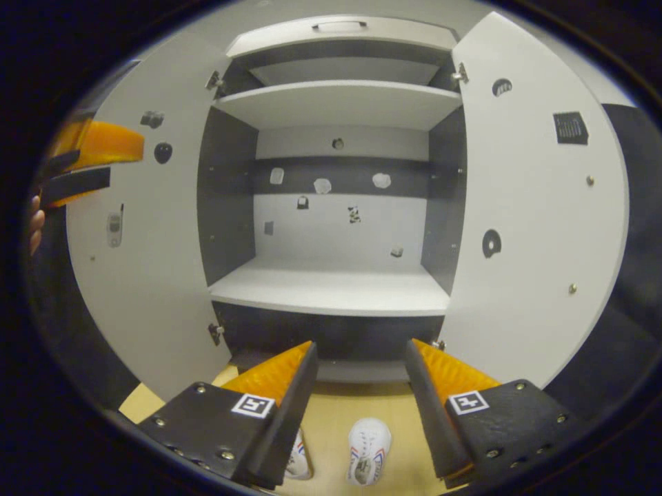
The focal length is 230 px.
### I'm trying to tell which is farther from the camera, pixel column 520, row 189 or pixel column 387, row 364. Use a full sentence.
As for pixel column 520, row 189 and pixel column 387, row 364, the farther away is pixel column 387, row 364.

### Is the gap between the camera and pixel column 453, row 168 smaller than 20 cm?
No

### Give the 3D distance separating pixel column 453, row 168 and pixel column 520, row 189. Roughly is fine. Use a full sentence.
Going straight from pixel column 453, row 168 to pixel column 520, row 189 covers 23 cm.

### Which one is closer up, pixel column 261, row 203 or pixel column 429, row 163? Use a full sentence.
In the comparison between pixel column 261, row 203 and pixel column 429, row 163, the closer to the camera is pixel column 429, row 163.

